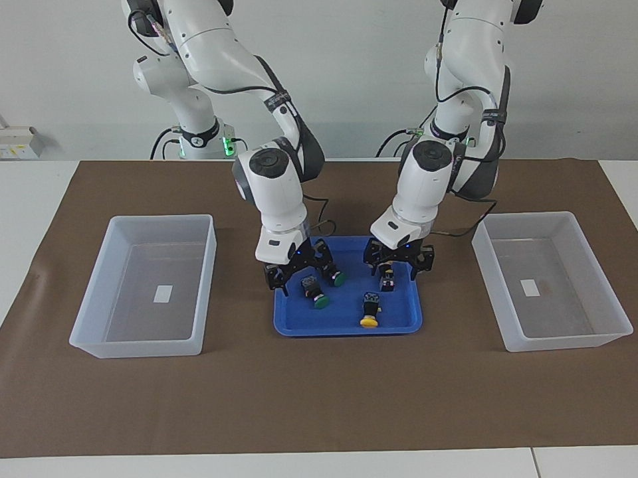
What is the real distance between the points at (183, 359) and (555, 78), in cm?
183.6
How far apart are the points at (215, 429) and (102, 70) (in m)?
1.513
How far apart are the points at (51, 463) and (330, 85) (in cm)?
155.5
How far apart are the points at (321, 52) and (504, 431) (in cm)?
144.0
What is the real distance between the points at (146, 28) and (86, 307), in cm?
57.2
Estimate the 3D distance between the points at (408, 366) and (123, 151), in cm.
176.6
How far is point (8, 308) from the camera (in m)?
0.939
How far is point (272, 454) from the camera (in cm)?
77.7
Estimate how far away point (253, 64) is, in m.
0.757
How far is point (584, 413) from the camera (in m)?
0.836
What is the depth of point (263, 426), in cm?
80.5
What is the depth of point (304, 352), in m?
0.895
